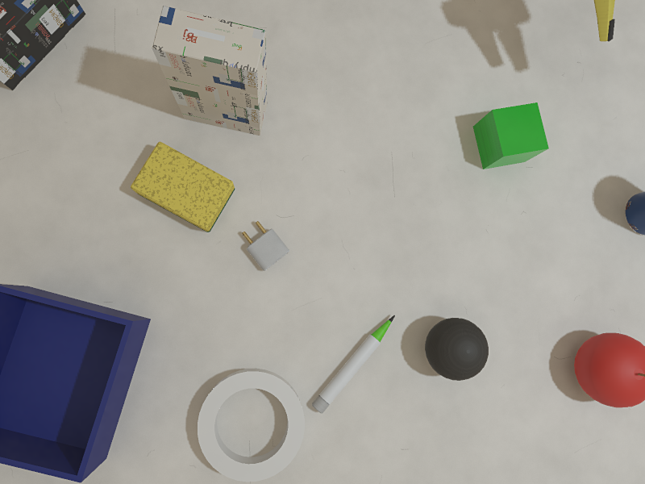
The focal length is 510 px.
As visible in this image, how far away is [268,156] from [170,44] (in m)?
0.188

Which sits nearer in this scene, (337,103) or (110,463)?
(110,463)

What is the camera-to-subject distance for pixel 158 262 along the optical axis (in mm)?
559

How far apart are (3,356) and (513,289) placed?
0.564 metres

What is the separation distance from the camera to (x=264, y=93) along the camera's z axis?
53.8 cm

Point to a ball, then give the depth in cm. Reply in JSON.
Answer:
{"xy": [456, 348], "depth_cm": 51.6}

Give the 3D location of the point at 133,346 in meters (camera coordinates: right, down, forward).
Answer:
(-0.190, 0.105, 0.508)

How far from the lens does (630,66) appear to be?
2.128 feet

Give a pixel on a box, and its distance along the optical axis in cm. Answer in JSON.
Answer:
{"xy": [214, 68], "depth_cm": 43.5}

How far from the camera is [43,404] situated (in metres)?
0.527

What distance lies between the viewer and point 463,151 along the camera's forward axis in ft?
2.006

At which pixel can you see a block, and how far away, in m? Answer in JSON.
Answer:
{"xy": [510, 135], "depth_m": 0.561}

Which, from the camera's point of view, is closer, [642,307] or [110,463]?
[110,463]

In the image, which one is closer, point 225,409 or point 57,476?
point 57,476

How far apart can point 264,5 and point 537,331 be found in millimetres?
506

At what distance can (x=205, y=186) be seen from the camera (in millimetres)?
544

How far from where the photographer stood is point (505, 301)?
594mm

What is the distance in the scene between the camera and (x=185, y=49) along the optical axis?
0.422 metres

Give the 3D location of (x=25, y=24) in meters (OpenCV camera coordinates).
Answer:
(-0.304, -0.222, 0.517)

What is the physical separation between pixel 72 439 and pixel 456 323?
1.372ft
